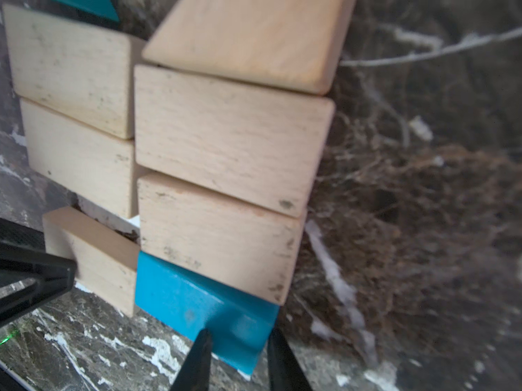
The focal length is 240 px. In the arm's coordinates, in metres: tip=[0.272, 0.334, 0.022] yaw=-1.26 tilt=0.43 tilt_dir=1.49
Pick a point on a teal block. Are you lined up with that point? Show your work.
Teal block: pixel (194, 300)
Where the gripper would land: (239, 343)
Error right in the picture ≈ -0.016 m
Error up in the picture ≈ 0.019 m
Picture right, in the arm's axes = (cos(yaw), sin(yaw)) = (cos(-1.26), sin(-1.26)) = (0.306, -0.952)
Picture up, in the arm's axes = (-sin(yaw), cos(yaw)) = (0.952, 0.306)
Move = error right × picture right + error up × picture up = -0.016 × (0.306, -0.952) + 0.019 × (0.952, 0.306) = (0.013, 0.021) m
Target = tip + move = (0.272, 0.334) + (0.013, 0.021) = (0.285, 0.355) m
Distance to move = √(0.013² + 0.021²) = 0.025 m
Lined up (within 0.02 m)? 0.025 ≥ 0.02, so no
